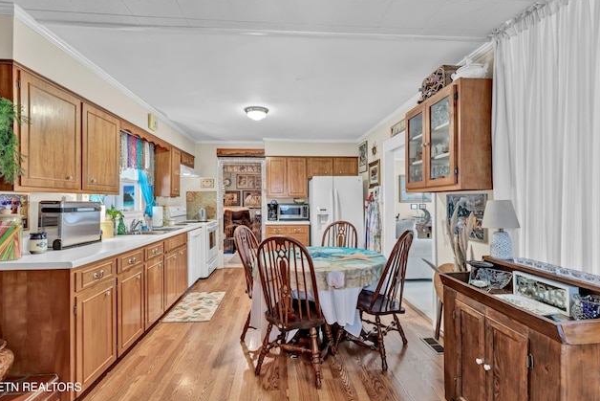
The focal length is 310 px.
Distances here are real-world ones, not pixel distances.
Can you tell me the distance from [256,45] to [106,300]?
221 cm

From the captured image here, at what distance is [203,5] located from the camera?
1.90 meters

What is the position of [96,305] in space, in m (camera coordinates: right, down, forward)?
(-1.41, 0.73, 2.18)

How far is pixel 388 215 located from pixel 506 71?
2.67 metres

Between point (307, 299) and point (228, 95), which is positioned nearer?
point (307, 299)

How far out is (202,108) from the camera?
157 inches

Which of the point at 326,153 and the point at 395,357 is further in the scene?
the point at 326,153

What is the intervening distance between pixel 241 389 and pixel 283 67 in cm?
256

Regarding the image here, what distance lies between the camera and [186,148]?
18.0 ft

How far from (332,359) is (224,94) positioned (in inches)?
112

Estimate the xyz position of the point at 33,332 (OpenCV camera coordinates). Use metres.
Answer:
(-1.62, 0.80, 1.92)

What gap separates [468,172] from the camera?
2194 millimetres

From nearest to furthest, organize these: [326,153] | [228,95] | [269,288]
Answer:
[269,288]
[228,95]
[326,153]

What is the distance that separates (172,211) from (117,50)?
9.92 feet

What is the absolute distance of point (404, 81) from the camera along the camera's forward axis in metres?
3.14

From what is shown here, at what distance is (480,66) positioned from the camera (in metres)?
2.22

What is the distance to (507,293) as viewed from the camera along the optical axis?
5.69 ft

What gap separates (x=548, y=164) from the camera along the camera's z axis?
1816 mm

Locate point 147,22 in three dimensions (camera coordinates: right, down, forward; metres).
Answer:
(-1.01, -1.18, 2.10)

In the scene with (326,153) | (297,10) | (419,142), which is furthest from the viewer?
(326,153)

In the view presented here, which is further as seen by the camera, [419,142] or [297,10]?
[419,142]

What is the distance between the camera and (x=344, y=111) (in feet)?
13.6

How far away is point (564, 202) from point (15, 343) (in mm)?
3283
